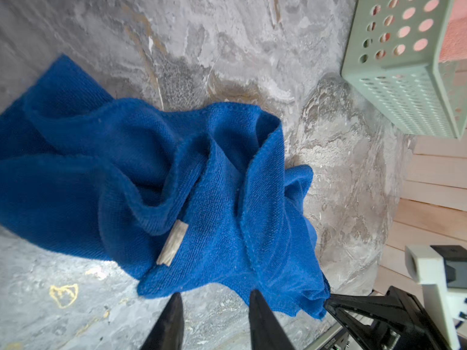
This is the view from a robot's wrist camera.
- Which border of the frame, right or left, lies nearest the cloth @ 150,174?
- Left
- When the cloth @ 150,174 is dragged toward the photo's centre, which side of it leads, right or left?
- Right
